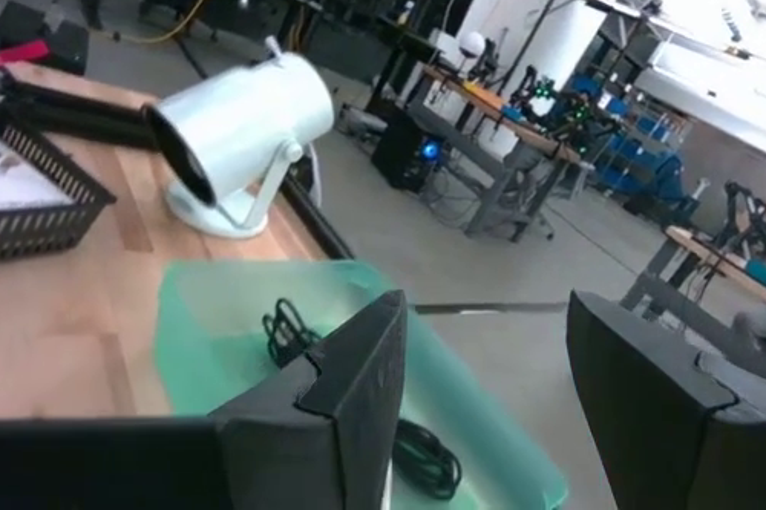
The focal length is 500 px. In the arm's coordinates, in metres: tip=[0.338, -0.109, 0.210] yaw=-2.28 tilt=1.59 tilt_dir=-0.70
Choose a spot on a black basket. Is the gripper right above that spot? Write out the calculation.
Black basket: at (28, 232)
Where the gripper would land: below the image
Offset right in the image ≈ -0.242 m
Offset up in the image ≈ 0.217 m
Image right, in the arm's axes = (cos(yaw), sin(yaw)) = (cos(-2.28), sin(-2.28)) = (-0.651, -0.759)
Image up, in the arm's axes = (-sin(yaw), cos(yaw)) = (0.759, -0.651)
Move = offset right * image right + offset up * image up = -0.242 * (-0.651, -0.759) + 0.217 * (0.759, -0.651) = (0.322, 0.042) m
New position = tip + move = (0.338, -0.109) + (0.322, 0.042) = (0.660, -0.067) m
Distance to move = sqrt(0.322^2 + 0.042^2) = 0.325 m
Lined up (within 0.02 m)? 0.325 >= 0.02, so no
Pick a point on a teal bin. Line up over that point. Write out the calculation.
Teal bin: at (218, 294)
Where the gripper would land: below the image
Offset right in the image ≈ -0.113 m
Offset up in the image ≈ 0.222 m
Image right, in the arm's axes = (cos(yaw), sin(yaw)) = (cos(-2.28), sin(-2.28)) = (-0.651, -0.759)
Image up, in the arm's axes = (-sin(yaw), cos(yaw)) = (0.759, -0.651)
Move = offset right * image right + offset up * image up = -0.113 * (-0.651, -0.759) + 0.222 * (0.759, -0.651) = (0.242, -0.059) m
New position = tip + move = (0.338, -0.109) + (0.242, -0.059) = (0.580, -0.168) m
Distance to move = sqrt(0.242^2 + (-0.059)^2) = 0.249 m
Lined up before moving (within 0.02 m)? 0.249 >= 0.02, so no
